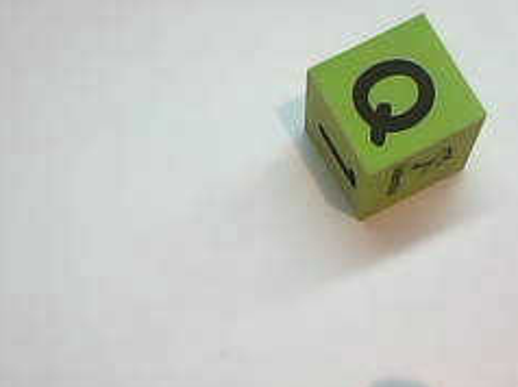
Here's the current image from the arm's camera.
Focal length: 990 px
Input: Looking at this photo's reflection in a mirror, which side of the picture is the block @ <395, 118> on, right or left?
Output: left
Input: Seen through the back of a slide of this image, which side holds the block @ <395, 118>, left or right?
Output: left
